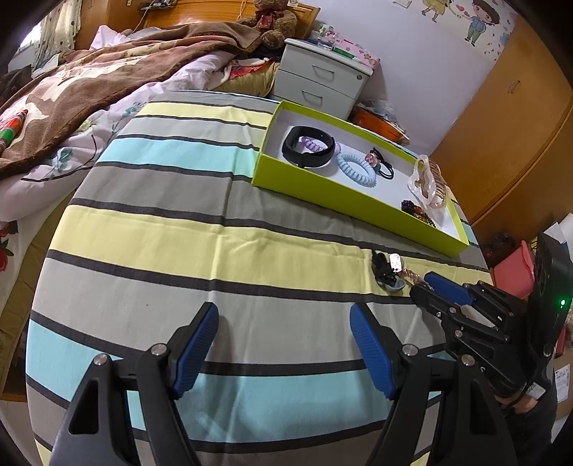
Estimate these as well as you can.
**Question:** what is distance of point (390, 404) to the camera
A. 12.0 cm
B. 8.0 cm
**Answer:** A.

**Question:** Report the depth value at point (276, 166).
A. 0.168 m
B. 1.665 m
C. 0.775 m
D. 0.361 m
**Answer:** A.

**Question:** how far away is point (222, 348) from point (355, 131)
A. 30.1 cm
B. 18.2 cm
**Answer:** A.

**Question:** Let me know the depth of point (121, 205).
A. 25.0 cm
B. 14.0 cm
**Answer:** B.

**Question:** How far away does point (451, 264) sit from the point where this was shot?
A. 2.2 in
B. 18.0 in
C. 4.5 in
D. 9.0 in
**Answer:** D.

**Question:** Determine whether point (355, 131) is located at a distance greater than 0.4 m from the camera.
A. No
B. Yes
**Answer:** A.

